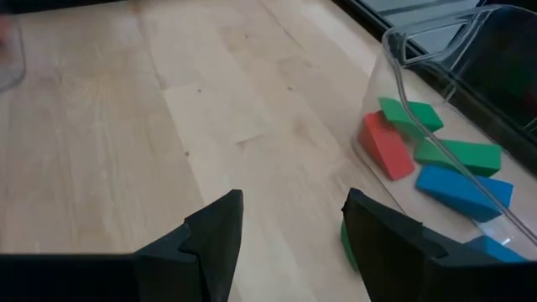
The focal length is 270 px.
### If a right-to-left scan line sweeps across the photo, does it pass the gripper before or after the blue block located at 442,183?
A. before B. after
B

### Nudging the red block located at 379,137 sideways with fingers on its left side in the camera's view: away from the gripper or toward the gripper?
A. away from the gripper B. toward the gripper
A

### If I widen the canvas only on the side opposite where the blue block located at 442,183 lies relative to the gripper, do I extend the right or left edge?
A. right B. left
B

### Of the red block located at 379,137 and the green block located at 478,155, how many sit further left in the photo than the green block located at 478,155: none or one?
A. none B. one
B

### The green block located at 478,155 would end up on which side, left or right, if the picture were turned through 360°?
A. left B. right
B

